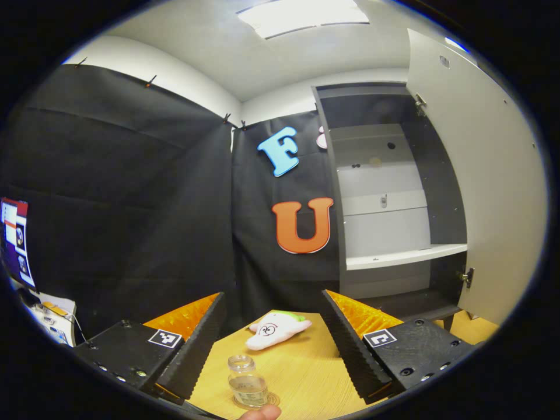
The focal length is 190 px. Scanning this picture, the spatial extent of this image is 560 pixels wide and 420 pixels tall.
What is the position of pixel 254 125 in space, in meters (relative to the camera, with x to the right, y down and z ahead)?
(-0.176, -0.657, 1.152)

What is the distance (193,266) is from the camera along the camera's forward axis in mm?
752

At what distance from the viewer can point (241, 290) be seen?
91.2 centimetres

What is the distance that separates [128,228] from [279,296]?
0.769 meters

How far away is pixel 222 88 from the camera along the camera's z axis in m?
1.560

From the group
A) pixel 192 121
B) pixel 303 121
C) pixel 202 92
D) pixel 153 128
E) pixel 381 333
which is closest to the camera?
pixel 381 333

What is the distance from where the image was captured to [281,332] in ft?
1.468

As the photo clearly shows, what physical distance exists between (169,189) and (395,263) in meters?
0.873

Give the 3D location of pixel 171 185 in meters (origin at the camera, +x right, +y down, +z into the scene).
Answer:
(-0.490, -0.126, 0.739)

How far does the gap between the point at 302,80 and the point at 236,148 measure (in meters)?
1.390

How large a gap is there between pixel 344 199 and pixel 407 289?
0.441 metres

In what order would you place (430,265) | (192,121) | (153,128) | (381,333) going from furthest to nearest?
(192,121) > (153,128) > (430,265) > (381,333)

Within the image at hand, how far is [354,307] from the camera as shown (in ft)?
0.350

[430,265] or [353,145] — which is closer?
[430,265]

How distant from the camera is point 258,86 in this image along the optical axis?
165.0 centimetres

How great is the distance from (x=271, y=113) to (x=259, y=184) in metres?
1.115

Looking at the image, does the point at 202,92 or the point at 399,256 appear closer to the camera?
the point at 399,256

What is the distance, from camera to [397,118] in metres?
0.563

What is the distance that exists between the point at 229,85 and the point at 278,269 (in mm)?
2086

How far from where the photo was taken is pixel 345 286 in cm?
33.8

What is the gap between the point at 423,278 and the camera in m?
0.462

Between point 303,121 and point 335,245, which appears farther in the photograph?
point 303,121

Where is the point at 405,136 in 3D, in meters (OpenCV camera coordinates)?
(0.524, -0.351, 0.591)
